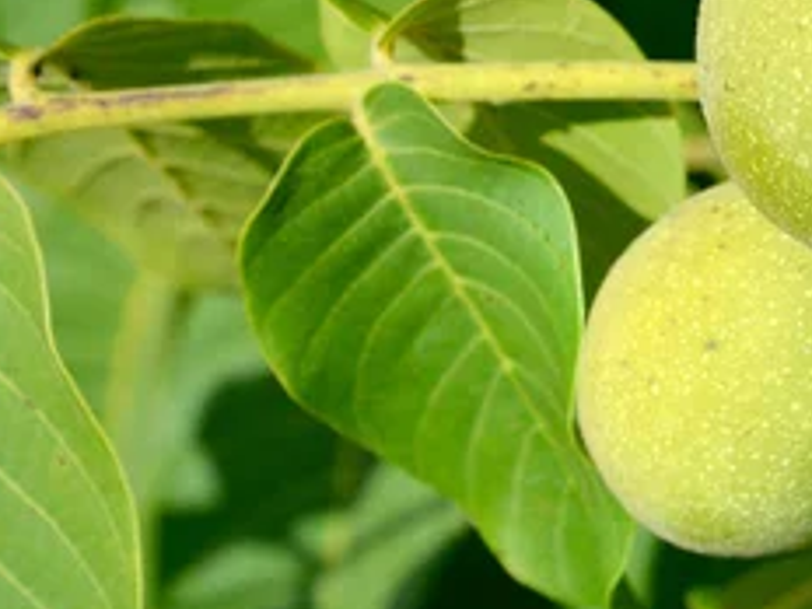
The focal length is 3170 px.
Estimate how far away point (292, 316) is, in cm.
34.0
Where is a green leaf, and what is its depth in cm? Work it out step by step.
Pixel: (439, 327)
Edges: (323, 127), (596, 600)
Apparent span = √((596 − 323)² + (600 − 127)²) = 546 px
True span ≈ 5.9 cm
Depth = focal length × true span / apparent span = 3170 × 5.9 / 546 = 34.3 cm
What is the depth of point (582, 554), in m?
0.345
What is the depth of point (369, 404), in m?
0.344
